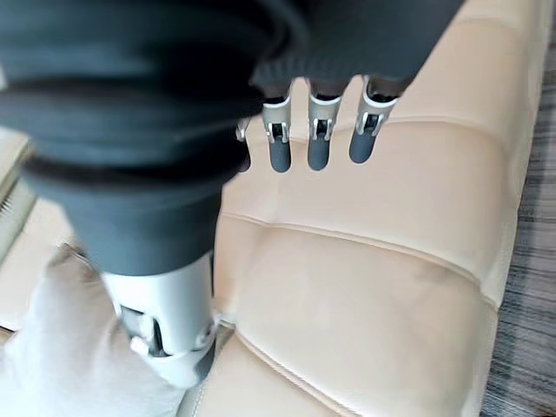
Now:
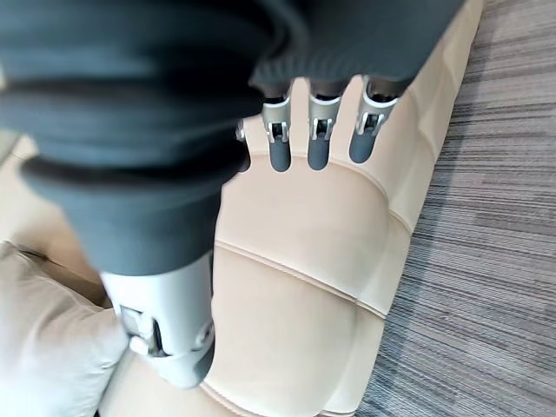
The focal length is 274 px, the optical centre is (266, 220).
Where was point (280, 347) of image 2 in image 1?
[411, 345]
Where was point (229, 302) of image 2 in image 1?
[330, 294]
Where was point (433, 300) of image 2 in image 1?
[546, 290]
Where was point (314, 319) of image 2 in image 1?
[449, 309]
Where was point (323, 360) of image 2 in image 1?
[464, 360]
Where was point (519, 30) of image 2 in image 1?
out of view
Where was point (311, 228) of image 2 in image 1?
[428, 201]
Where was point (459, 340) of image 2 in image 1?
out of view
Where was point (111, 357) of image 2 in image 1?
hidden
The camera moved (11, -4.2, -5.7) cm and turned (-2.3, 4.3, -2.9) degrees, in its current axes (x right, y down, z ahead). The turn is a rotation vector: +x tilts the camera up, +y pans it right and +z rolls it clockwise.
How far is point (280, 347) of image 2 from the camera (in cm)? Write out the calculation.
Match in image 1: (411, 345)
Lens distortion: small
With the camera's turn undone = (411, 345) rotated by (2.3, -4.3, 2.9) degrees = (378, 334)
Disparity in x = 378 − 280 = 98 px
Pixels from centre = 378 − 266 = 112 px
Depth = (focal length × move right − pixels from centre × move ahead) / disparity = (274 × 11 − 112 × (-5.7)) / 98 = (3014 − (-638.4)) / 98 = 3652.4 / 98 = 37.3 cm
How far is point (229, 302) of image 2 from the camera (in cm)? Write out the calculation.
Match in image 1: (330, 294)
Lens distortion: small
With the camera's turn undone = (330, 294) rotated by (2.3, -4.3, 2.9) degrees = (305, 284)
Disparity in x = 305 − 229 = 76 px
Pixels from centre = 305 − 266 = 39 px
Depth = (focal length × move right − pixels from centre × move ahead) / disparity = (274 × 11 − 39 × (-5.7)) / 76 = (3014 − (-222.3)) / 76 = 3236.3 / 76 = 42.6 cm
